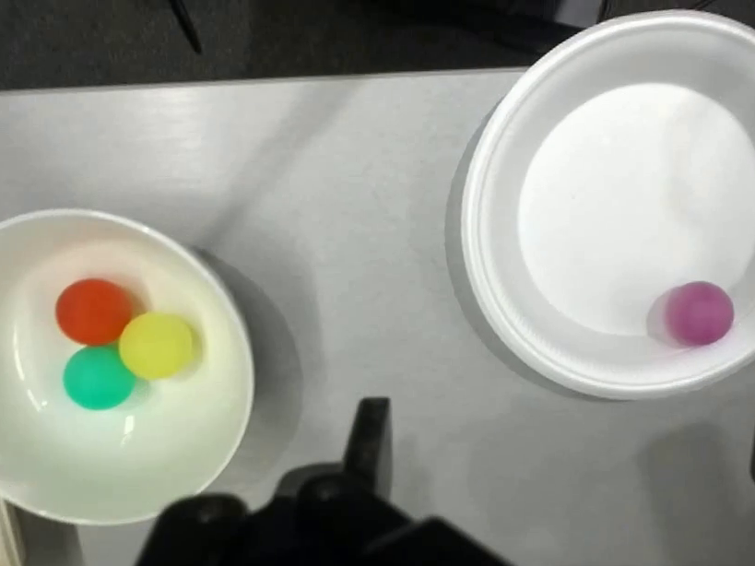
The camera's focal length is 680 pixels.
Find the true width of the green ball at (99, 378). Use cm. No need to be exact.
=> 4 cm
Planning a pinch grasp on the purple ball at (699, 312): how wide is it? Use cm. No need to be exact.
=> I'd say 4 cm.
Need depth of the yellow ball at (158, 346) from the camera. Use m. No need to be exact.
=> 0.40 m from the camera.
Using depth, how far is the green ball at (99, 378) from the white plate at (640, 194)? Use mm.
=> Around 347 mm, point to point.
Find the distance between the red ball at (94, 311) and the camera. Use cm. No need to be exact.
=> I'd say 39 cm.
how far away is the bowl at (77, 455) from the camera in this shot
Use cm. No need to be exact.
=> Estimated at 41 cm.
